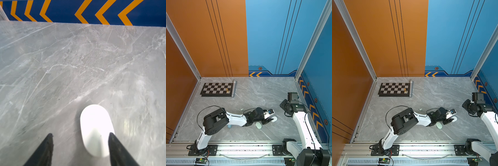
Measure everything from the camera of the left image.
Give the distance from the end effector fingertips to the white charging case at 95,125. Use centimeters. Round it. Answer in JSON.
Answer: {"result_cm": 4}
